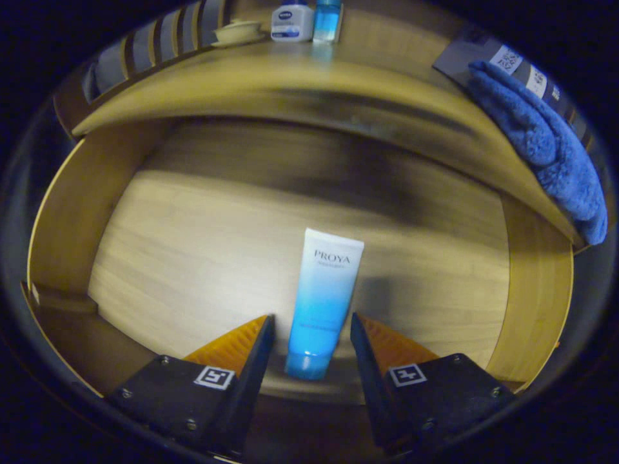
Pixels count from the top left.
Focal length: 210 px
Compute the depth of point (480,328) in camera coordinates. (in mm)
About 159 millimeters from the camera.
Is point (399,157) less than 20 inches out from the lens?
yep
